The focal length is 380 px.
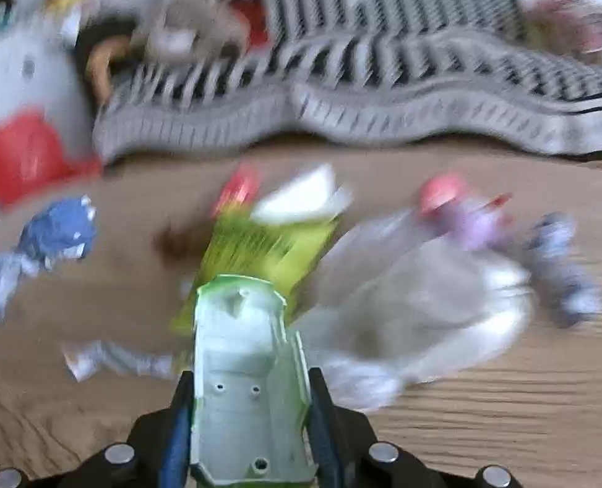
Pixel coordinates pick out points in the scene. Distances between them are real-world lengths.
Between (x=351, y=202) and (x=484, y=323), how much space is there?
21.1 centimetres

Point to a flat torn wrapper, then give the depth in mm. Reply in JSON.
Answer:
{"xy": [114, 361], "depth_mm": 224}

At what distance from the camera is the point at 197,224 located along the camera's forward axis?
0.27m

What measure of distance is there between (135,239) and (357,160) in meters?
0.25

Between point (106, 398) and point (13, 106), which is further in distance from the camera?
point (13, 106)

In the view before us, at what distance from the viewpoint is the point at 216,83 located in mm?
869

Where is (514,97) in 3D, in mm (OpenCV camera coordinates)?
(481, -337, 706)

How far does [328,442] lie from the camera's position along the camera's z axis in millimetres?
81

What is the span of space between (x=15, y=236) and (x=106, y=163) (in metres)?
0.66

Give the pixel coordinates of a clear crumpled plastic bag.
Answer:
(424, 312)

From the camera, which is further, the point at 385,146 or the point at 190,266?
the point at 385,146

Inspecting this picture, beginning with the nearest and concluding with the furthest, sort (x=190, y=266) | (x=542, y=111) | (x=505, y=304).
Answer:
(x=505, y=304) → (x=190, y=266) → (x=542, y=111)

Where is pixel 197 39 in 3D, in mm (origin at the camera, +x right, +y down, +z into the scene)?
(-307, -667, 1062)

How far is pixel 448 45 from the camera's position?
82.2 centimetres

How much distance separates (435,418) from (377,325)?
0.195ft

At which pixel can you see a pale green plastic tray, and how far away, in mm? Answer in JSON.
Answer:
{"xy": [247, 374], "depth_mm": 111}

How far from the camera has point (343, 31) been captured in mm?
1148

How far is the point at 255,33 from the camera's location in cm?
111.2

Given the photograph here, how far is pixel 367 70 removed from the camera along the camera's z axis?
788 millimetres

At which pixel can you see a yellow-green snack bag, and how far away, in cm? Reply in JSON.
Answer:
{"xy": [269, 250], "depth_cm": 20.1}

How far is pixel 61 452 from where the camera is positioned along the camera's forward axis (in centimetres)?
17.1
